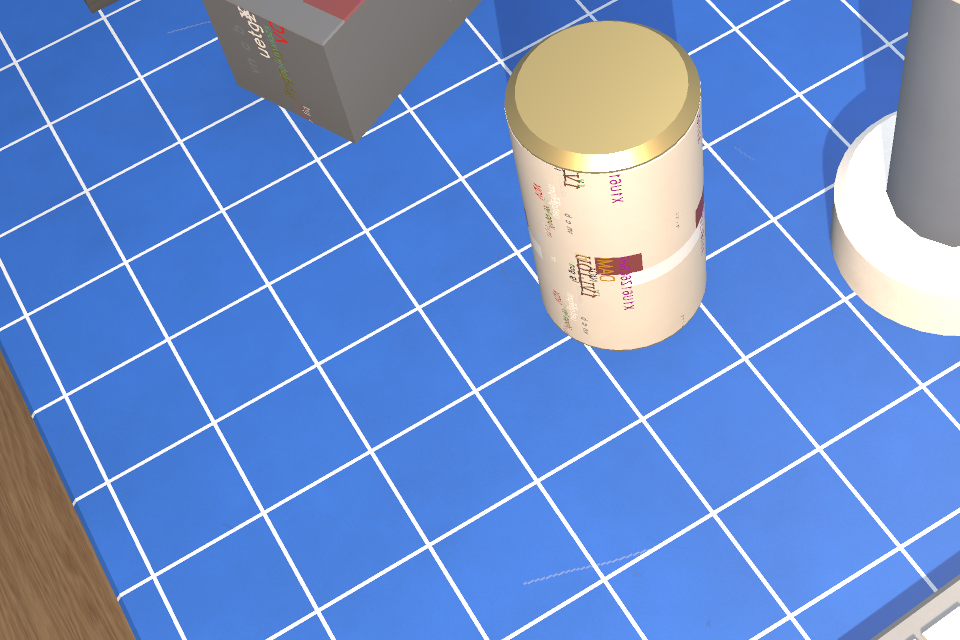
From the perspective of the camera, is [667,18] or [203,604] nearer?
[203,604]

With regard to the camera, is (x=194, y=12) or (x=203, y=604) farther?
(x=194, y=12)

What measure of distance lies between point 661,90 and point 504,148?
0.526ft

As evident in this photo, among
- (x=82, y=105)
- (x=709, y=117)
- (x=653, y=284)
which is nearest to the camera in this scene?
(x=653, y=284)

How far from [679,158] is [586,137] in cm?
3.3

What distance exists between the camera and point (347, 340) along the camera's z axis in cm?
61.8

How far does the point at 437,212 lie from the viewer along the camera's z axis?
646 mm

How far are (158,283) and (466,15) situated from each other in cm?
18.7

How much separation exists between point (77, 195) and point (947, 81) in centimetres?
37.9

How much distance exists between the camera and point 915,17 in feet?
1.616

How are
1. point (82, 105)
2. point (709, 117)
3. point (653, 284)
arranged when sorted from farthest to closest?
point (82, 105)
point (709, 117)
point (653, 284)

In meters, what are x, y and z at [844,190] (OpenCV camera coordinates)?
(0.138, -0.049, 0.581)

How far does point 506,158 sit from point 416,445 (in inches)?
5.52

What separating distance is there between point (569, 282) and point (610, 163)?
0.249 ft

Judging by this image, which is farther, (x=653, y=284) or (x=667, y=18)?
(x=667, y=18)

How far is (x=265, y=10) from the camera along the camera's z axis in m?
0.632

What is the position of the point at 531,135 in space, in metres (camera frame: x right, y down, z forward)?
(0.017, -0.061, 0.505)

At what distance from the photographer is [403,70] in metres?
0.677

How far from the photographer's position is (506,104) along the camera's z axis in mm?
517

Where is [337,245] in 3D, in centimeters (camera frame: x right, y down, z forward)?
(-6.0, -3.1, 64.4)

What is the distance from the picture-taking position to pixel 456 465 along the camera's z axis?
58.1 cm

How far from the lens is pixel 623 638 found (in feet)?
1.759

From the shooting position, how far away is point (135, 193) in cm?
67.5
